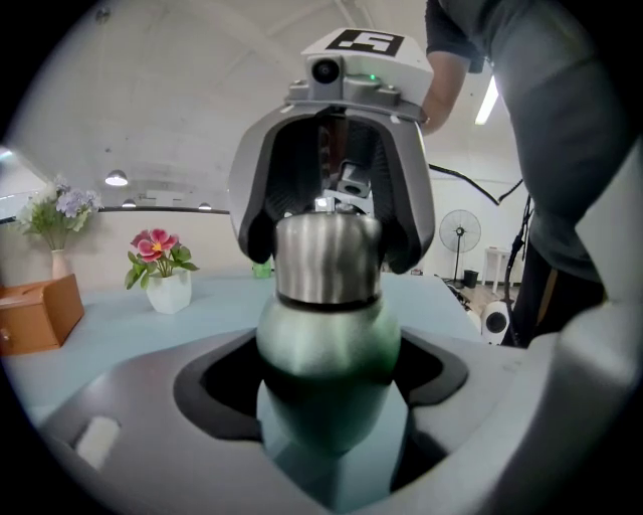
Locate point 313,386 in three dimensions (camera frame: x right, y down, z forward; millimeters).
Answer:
(-5, 67, 64)

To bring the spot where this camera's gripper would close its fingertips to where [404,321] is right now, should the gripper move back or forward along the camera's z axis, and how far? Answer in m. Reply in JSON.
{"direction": "forward", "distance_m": 0.099}

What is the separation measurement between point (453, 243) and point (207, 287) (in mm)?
3502

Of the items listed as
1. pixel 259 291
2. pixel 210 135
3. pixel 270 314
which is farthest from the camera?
pixel 210 135

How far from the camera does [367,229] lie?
67 mm

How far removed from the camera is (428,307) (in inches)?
9.59

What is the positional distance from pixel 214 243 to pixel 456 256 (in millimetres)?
3594

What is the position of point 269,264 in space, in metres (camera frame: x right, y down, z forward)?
(-0.175, 0.025, 0.477)

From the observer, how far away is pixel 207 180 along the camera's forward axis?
392.7cm

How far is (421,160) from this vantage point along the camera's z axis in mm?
58

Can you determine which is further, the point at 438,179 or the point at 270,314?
the point at 438,179

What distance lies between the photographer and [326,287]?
6.8 cm

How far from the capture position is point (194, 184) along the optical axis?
12.864ft

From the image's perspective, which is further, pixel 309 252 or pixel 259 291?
pixel 259 291

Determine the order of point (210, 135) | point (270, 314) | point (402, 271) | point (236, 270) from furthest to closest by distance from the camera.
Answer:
point (210, 135), point (236, 270), point (270, 314), point (402, 271)

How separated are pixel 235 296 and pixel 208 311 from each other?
3.26 inches

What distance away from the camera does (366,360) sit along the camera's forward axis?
0.215ft

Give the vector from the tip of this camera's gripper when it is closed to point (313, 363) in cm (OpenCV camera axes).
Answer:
(-1.3, -0.1, -4.6)

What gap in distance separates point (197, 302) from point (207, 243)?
0.404 m

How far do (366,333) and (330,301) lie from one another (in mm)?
25

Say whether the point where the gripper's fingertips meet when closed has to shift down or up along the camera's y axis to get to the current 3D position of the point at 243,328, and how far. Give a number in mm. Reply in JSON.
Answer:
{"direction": "down", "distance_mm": 51}

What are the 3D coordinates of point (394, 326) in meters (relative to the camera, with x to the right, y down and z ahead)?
(0.041, 0.041, 0.079)

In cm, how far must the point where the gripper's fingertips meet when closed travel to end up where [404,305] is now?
21.9

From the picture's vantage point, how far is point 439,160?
236.2 cm

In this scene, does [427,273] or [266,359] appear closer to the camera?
[266,359]

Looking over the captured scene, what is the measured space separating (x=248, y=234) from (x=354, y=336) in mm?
65

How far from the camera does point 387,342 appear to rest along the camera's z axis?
0.235 feet
